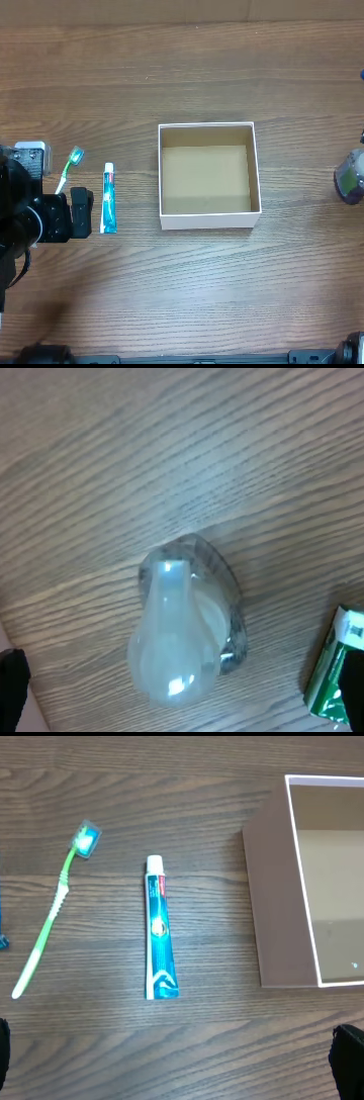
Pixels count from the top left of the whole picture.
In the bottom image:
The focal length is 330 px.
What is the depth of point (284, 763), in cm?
41.7
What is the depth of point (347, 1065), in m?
0.09
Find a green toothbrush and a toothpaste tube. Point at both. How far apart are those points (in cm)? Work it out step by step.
Green toothbrush: pixel (54, 908), depth ~ 32.2 cm
Toothpaste tube: pixel (159, 941), depth ~ 32.5 cm
Offset in the image plane ~ 10.7 cm
Depth offset = 32.5 - 32.2 = 0.3 cm
Straight-line distance = sqrt(offset in the image plane**2 + depth offset**2) = sqrt(10.7**2 + 0.3**2) = 10.7 cm
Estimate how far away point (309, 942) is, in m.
0.26
